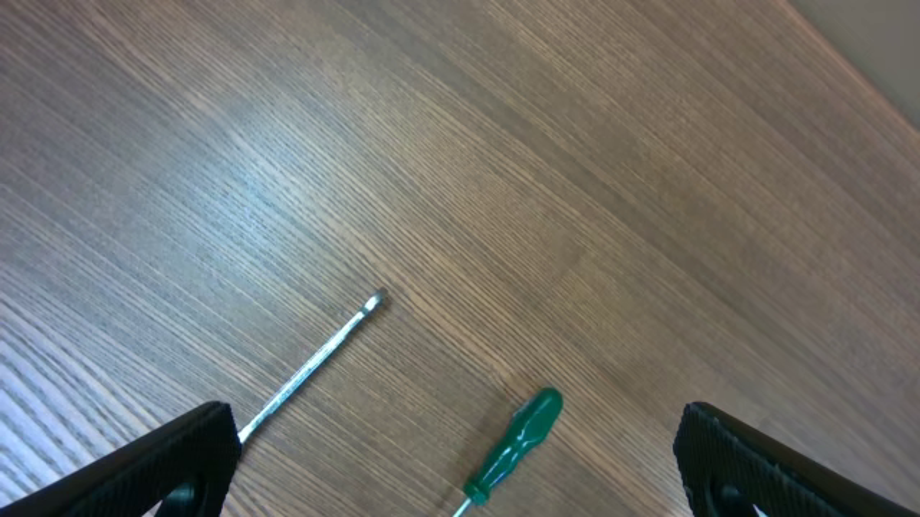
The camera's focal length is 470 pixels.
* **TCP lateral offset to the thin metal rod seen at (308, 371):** 8.0 cm left.
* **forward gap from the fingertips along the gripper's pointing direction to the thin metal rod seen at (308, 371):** 12.4 cm.
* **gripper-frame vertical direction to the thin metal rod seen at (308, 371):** Down.
